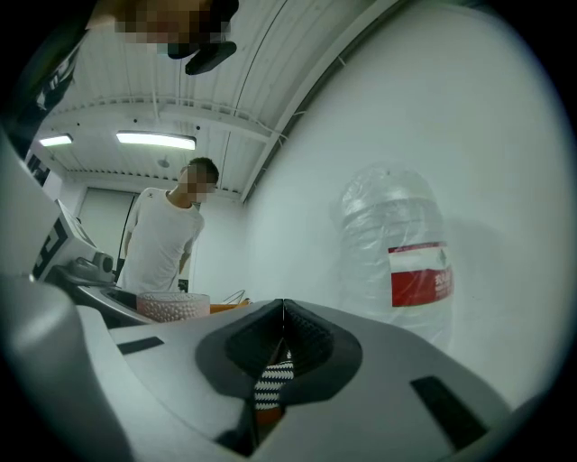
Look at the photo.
Find the distance between the point at (x=242, y=198) and the camera.
[A] 299 centimeters
[B] 478 centimeters
[A] 299 centimeters
Of the two, the point at (x=238, y=182) and the point at (x=261, y=210), which is closest to the camera?
[A] the point at (x=261, y=210)
[B] the point at (x=238, y=182)
[A] the point at (x=261, y=210)
how far away is the point at (x=224, y=226) from the camera in this shot
[A] 484 centimeters
[B] 275 centimeters
[C] 849 centimeters
[B] 275 centimeters
The point at (x=203, y=243) closer than 500 centimeters to the lens?
[A] No
[B] Yes
[B] Yes
What's the z-distance of the point at (x=223, y=184) from the camera?
[A] 276 centimeters
[B] 457 centimeters
[C] 756 centimeters
[D] 167 centimeters
[A] 276 centimeters
